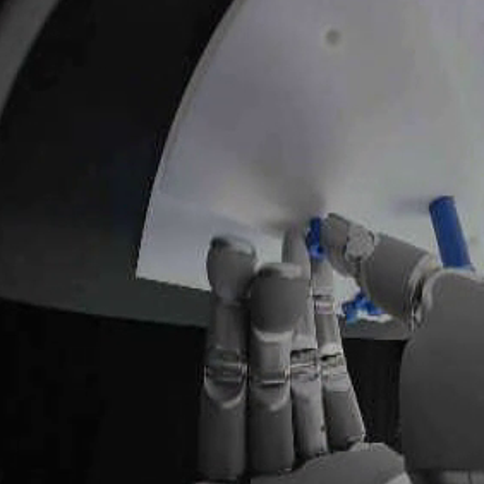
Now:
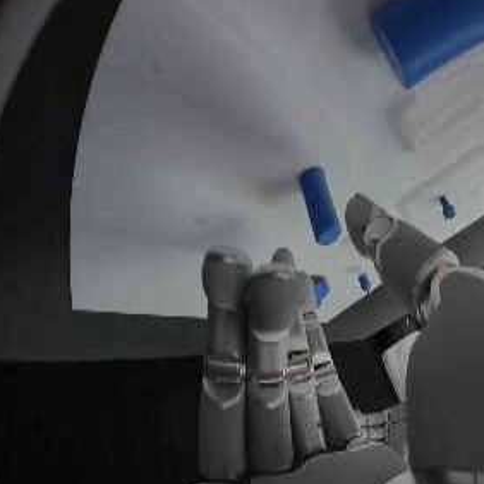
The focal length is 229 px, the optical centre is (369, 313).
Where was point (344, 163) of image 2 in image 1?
[467, 192]
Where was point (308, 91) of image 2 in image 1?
[468, 119]
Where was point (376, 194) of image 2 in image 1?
[478, 224]
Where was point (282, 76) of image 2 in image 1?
[453, 95]
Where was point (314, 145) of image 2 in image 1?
[453, 175]
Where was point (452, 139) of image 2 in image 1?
out of view
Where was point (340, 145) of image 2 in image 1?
[473, 175]
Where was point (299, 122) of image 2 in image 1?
[448, 145]
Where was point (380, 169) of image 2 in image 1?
out of view
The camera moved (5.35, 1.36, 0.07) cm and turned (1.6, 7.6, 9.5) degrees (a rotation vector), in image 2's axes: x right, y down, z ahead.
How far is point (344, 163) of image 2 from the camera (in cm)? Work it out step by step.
In image 1: (467, 192)
Lens distortion: too large to triangulate
Depth ≈ 14.6 cm
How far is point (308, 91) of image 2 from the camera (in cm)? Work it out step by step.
In image 1: (468, 119)
Lens distortion: too large to triangulate
Depth ≈ 9.4 cm
